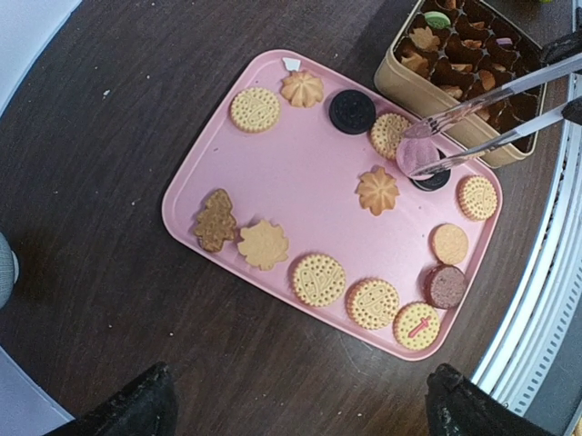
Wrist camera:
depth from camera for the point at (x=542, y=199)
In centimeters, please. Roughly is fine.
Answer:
Roughly 30 centimeters.
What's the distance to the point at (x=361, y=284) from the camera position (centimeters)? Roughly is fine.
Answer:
Roughly 27 centimeters.
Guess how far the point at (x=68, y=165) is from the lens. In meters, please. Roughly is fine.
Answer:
It's roughly 0.28 meters from the lens.
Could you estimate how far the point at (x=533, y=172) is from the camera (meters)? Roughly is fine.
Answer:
The point at (x=533, y=172) sits about 0.30 meters away.
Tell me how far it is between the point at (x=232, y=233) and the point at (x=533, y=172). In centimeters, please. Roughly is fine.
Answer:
approx 36 centimeters
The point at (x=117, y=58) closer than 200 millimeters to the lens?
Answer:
no
